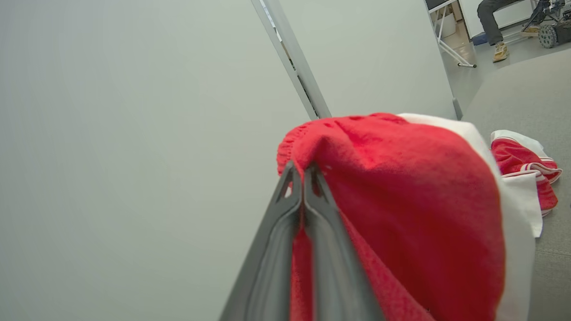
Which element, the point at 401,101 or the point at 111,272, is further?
the point at 401,101

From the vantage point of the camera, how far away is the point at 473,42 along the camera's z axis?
269.1 cm

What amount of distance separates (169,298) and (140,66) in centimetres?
48.1

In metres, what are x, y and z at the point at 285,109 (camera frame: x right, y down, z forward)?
(0.001, -0.144, 0.676)

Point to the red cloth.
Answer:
(410, 205)

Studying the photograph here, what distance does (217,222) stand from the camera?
0.55 meters

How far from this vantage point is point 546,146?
460mm

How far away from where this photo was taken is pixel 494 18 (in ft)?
6.65

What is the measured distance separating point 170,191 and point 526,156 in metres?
0.72

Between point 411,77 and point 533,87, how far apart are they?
0.44 m

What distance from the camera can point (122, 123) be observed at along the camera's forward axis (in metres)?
0.46

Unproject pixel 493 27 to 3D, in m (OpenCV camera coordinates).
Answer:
(1.925, -1.239, 2.039)

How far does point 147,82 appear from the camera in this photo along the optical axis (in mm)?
481

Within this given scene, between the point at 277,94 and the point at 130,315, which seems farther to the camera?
the point at 277,94

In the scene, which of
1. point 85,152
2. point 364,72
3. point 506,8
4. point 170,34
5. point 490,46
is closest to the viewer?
point 85,152

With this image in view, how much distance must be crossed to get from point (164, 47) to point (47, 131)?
0.860ft

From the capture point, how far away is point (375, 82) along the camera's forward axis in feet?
2.96

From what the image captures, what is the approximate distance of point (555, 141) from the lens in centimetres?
45.5
